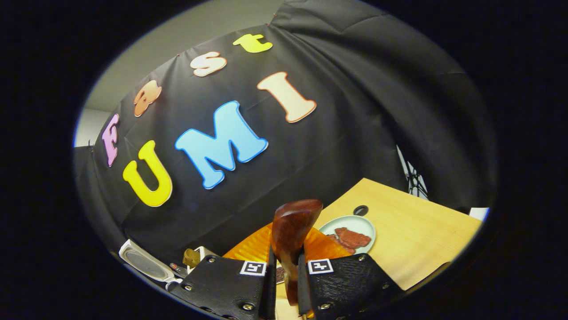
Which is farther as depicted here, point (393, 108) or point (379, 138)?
point (379, 138)

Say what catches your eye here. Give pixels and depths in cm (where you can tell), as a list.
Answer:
- lid (144, 262)
- toaster (195, 257)
- plate (355, 222): 36.9 cm
- table (421, 231)
- spoon (293, 231): 7.6 cm

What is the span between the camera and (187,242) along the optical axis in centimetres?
49.5

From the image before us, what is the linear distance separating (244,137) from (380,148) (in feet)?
2.082

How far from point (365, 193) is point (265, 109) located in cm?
57.1

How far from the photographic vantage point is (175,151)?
0.499 meters

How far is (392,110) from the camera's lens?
46.5 cm

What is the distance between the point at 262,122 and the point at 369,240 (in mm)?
616

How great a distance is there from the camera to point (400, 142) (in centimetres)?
53.6

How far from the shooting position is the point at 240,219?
1.854ft

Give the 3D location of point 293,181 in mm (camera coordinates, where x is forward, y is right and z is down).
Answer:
(604, 36, 89)

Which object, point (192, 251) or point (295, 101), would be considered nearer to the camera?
point (192, 251)

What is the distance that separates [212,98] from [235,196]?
0.514 metres

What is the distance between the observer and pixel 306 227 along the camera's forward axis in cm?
7.6

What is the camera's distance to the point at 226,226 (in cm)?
55.1

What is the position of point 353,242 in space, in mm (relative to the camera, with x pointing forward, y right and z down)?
(294, 180, 242)

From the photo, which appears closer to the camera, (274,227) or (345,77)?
(274,227)

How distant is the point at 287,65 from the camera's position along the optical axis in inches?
23.41
